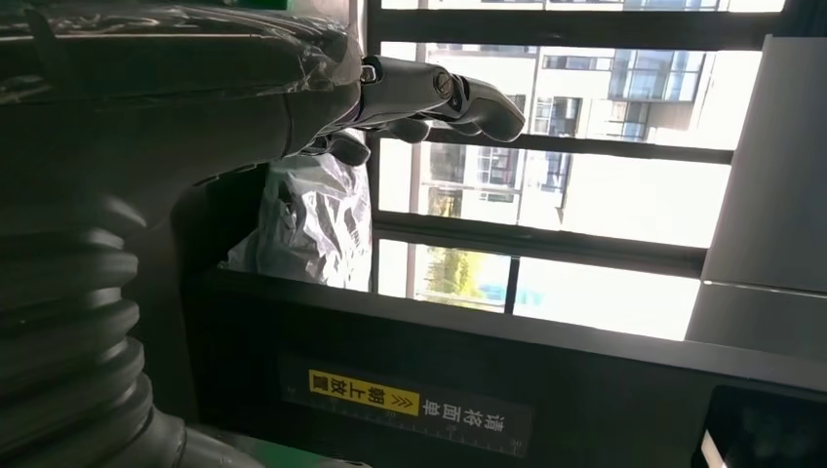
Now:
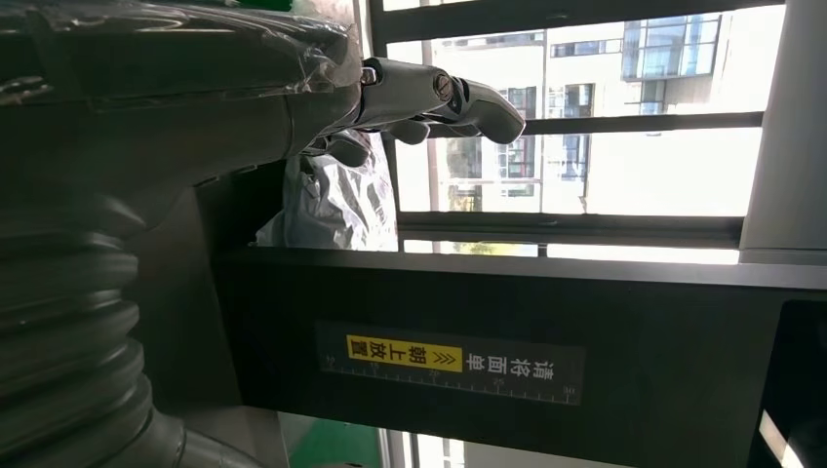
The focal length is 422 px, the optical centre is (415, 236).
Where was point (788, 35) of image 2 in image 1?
[763, 82]
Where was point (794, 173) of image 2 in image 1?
[756, 212]
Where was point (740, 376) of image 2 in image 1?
[672, 447]
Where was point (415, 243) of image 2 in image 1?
[391, 243]
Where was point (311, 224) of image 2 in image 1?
[284, 253]
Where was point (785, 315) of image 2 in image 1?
[715, 398]
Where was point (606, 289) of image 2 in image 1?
[559, 356]
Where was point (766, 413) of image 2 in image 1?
out of view
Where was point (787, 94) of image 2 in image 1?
[757, 137]
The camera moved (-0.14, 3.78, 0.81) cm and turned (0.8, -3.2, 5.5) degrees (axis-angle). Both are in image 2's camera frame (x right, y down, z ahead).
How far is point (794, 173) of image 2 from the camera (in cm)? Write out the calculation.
Same point in image 1: (756, 212)
Lens distortion: small
Corrected for the turn = (756, 212) rotated by (-0.8, 3.2, -5.5) degrees = (792, 182)
Shift in y = 182 - 173 = 9 px, too small to triangulate
Depth by eye ≈ 181.1 cm
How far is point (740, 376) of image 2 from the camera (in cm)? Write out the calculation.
Same point in image 1: (672, 447)
Lens distortion: small
Corrected for the turn = (672, 447) rotated by (-0.8, 3.2, -5.5) degrees = (728, 435)
Shift in y = 435 - 376 = 59 px
Pixels from centre = 435 - 236 = 199 px
Depth = (focal length × move down - pixels from centre × move ahead) / shift = (422 × 3.78 - 199 × 0.81) / 59 = (1595.16 - 161.19) / 59 = 1433.97 / 59 = 24.3 cm
